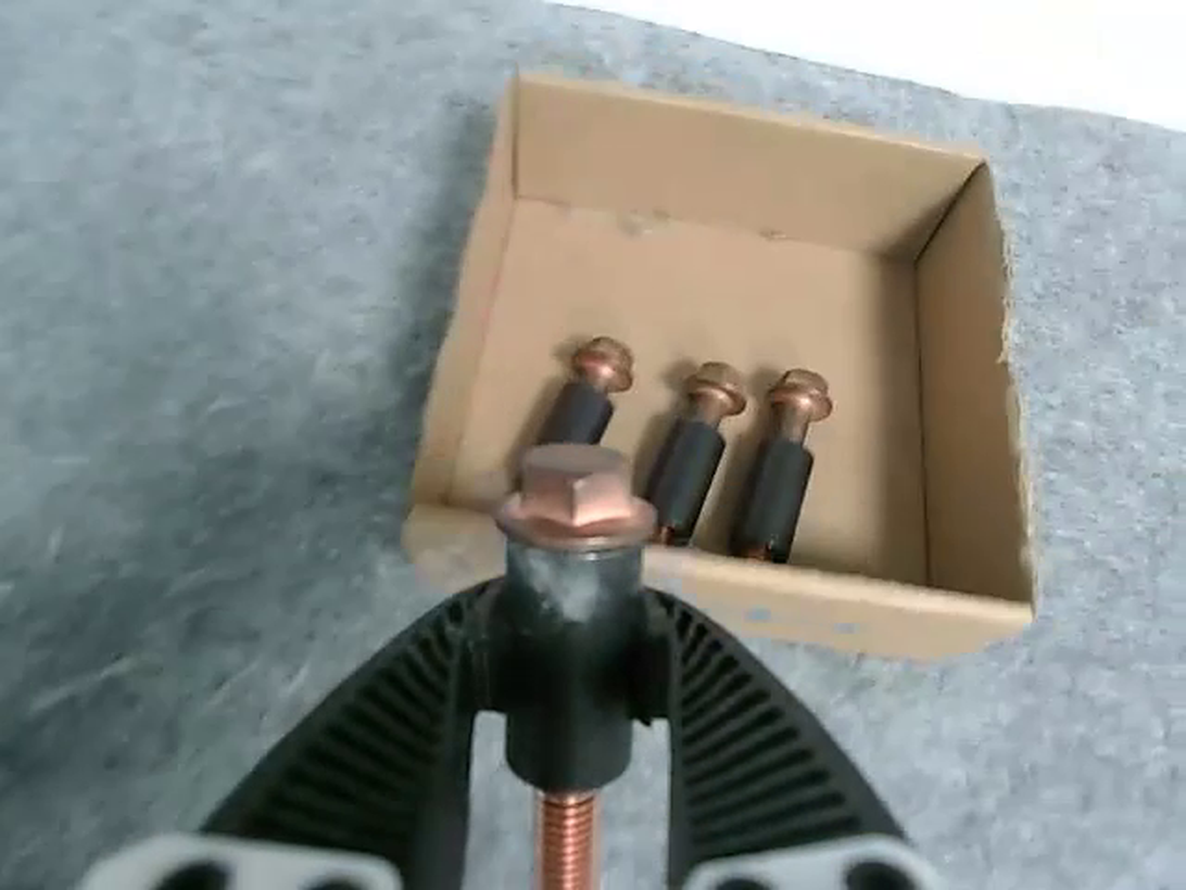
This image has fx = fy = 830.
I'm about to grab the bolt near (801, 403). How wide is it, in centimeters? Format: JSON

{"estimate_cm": 2.0}

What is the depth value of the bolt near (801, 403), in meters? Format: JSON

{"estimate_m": 0.256}

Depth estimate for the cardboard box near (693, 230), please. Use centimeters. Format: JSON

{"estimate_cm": 30.2}

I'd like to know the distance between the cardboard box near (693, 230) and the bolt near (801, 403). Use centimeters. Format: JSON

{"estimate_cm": 8.4}

